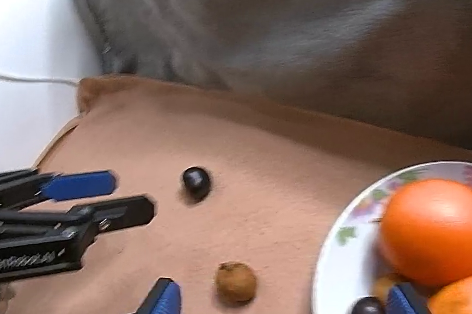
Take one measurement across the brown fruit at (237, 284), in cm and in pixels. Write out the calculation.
Actual size ≈ 3.0 cm
Edges: (214, 284), (258, 284)
Size in the image = 258 - 214 = 44 px
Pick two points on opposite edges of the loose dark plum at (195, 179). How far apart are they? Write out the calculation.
Actual size ≈ 3.1 cm
Edges: (191, 167), (202, 200)
Size in the image = √((202 - 191)² + (200 - 167)²) = 35 px
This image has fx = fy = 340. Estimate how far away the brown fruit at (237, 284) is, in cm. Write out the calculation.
Distance from the camera = focal length × actual size / size in the image = 340 × 3.0 / 44 = 23.2 cm
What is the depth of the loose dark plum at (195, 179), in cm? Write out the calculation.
Distance from the camera = focal length × actual size / size in the image = 340 × 3.1 / 35 = 30.1 cm
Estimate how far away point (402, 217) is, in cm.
17.8
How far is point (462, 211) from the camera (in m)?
0.163
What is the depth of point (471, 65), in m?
0.167
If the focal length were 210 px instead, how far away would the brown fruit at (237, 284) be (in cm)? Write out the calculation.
Distance from the camera = focal length × actual size / size in the image = 210 × 3.0 / 44 = 14.3 cm
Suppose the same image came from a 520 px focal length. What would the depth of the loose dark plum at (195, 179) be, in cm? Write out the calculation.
Distance from the camera = focal length × actual size / size in the image = 520 × 3.1 / 35 = 46.1 cm
